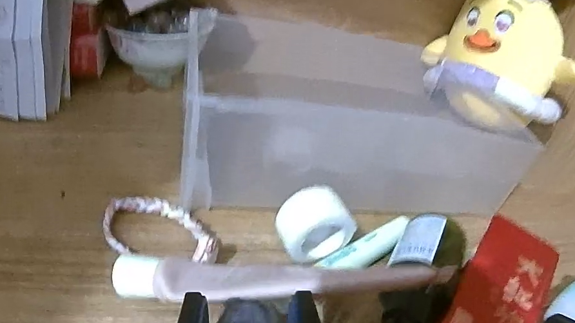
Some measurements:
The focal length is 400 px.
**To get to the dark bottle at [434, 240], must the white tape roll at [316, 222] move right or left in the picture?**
right

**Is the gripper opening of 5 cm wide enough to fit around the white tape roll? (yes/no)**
Yes

